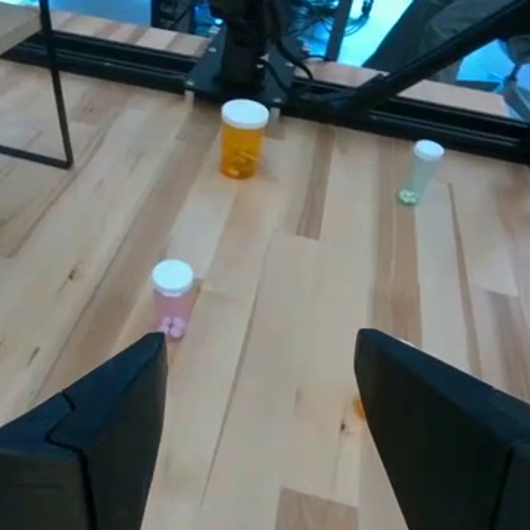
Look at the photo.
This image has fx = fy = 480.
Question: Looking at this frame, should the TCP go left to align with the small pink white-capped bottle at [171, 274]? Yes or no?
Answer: yes

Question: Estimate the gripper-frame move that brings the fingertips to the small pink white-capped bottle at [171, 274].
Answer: 4.0 cm to the left; 5.4 cm down; 19.5 cm forward

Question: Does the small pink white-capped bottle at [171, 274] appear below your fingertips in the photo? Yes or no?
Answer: no

